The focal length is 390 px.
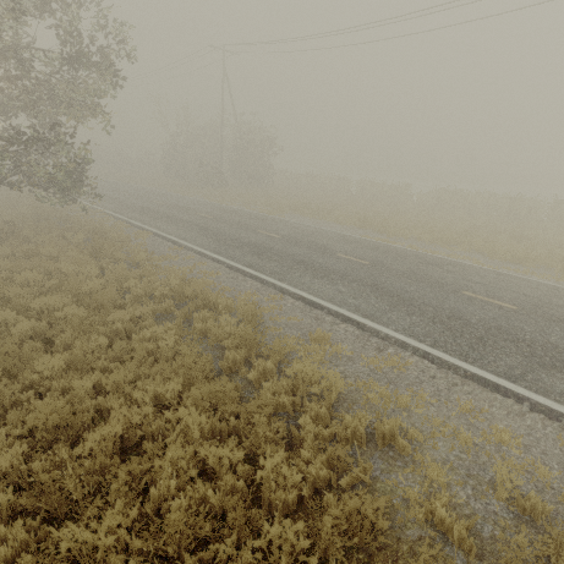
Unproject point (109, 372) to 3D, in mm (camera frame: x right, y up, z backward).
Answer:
(-3278, -1742, -7600)

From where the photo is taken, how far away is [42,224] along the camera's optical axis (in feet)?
60.2

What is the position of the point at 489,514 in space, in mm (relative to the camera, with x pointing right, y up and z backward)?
(2475, -2765, -4442)

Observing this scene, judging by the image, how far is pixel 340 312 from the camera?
9768 millimetres

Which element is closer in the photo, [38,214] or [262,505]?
[262,505]

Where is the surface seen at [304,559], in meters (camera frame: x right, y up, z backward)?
(0.23, -2.85, -3.92)

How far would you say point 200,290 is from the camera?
1022 centimetres

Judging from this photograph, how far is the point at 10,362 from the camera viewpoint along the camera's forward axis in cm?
697

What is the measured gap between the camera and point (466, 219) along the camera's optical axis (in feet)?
76.5

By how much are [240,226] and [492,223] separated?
13841mm

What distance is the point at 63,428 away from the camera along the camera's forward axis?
18.2ft

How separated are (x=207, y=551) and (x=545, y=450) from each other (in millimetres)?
4818

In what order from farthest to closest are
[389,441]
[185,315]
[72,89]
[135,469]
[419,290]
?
1. [72,89]
2. [419,290]
3. [185,315]
4. [389,441]
5. [135,469]

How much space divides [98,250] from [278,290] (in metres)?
7.14

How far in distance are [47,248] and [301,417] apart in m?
12.2

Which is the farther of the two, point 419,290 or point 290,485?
point 419,290

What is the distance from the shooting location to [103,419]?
6361 mm

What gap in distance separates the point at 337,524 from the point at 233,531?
1130mm

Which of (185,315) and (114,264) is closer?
(185,315)

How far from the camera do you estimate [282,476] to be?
4689 mm

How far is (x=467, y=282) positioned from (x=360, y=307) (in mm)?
4256

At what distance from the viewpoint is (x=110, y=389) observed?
21.2ft

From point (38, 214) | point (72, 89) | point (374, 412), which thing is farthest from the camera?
point (38, 214)
